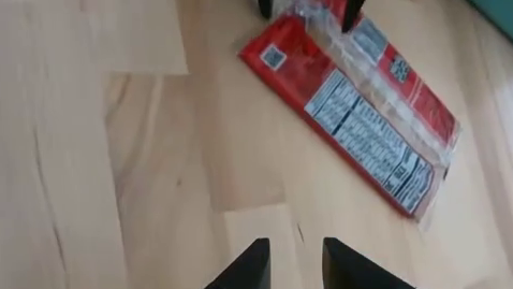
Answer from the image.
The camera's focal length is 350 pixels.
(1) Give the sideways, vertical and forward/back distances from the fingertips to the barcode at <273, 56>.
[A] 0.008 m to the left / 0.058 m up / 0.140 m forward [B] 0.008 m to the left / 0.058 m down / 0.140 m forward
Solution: [A] 0.008 m to the left / 0.058 m up / 0.140 m forward
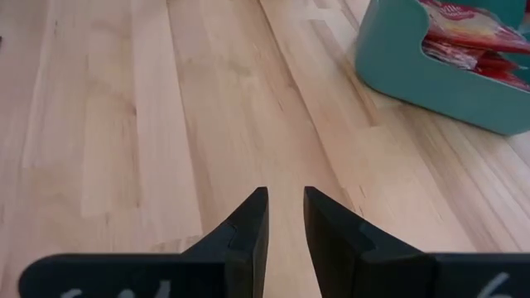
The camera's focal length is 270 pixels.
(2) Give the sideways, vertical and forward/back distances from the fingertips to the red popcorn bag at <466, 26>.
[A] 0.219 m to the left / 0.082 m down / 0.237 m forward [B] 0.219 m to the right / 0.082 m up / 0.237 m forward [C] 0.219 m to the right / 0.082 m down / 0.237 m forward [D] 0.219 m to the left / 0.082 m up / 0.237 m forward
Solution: [B] 0.219 m to the right / 0.082 m up / 0.237 m forward
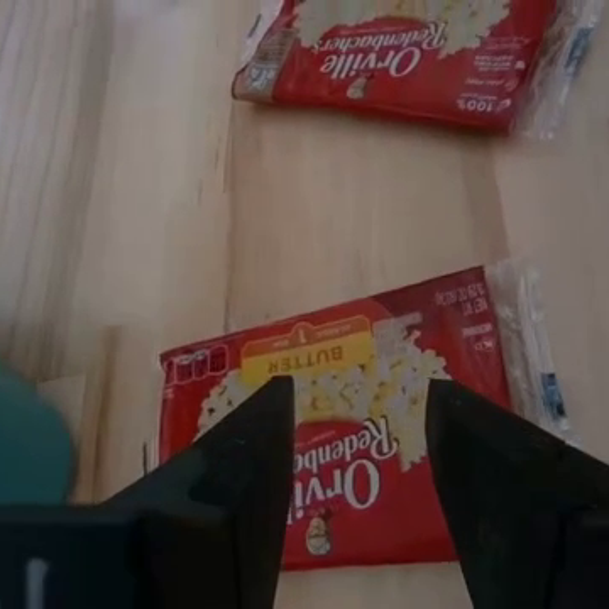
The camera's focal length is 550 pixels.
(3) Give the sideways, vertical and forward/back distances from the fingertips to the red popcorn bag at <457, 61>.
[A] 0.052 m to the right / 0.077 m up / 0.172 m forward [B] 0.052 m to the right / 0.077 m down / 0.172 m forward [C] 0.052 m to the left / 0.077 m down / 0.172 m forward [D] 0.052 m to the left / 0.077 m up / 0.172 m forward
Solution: [A] 0.052 m to the right / 0.077 m up / 0.172 m forward
